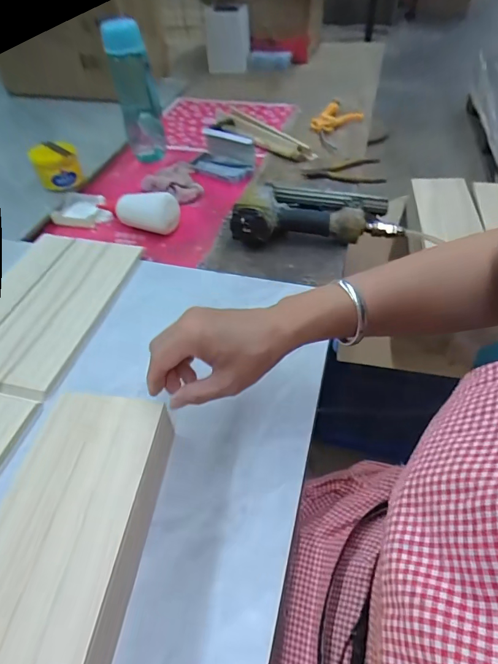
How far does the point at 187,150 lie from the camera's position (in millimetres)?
882

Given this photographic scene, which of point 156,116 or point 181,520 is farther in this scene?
point 156,116

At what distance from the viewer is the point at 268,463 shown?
37.8 cm

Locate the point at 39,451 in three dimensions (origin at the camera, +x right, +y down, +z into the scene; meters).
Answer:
(-0.195, 0.111, 0.368)

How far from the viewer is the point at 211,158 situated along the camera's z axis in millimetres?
806

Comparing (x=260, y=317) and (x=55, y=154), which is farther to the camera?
(x=55, y=154)

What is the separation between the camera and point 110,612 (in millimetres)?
298

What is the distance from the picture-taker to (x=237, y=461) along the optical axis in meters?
0.384

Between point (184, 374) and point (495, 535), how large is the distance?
0.288 meters

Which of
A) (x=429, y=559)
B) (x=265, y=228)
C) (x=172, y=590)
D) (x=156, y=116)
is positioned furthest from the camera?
(x=156, y=116)

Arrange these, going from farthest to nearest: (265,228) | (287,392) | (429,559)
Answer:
(265,228) → (287,392) → (429,559)

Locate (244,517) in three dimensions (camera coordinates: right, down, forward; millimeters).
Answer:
(-4, 164, 348)

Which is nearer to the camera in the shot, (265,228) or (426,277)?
(426,277)

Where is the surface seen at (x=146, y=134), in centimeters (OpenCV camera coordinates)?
(-21.9, -42.4, 84.7)

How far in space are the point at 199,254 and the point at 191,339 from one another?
1.146ft

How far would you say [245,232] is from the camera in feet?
1.967

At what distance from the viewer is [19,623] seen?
0.288 metres

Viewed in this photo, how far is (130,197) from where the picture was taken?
0.638m

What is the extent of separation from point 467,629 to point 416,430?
2.765 feet

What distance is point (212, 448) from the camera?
39.5cm

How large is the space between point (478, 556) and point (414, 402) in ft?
2.489

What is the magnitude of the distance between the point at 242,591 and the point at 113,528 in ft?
0.387

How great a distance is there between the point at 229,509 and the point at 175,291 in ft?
0.956
